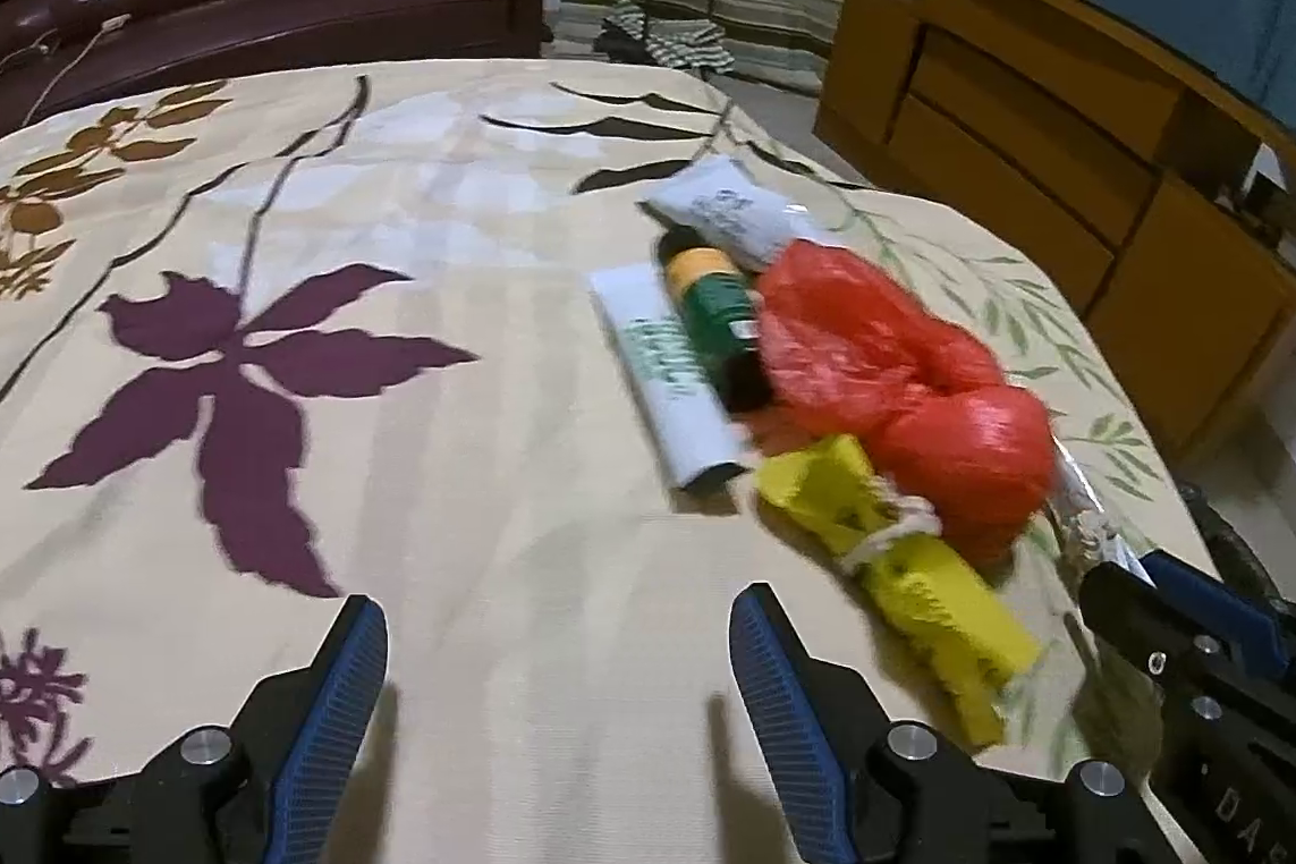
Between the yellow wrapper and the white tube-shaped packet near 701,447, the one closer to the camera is the yellow wrapper.
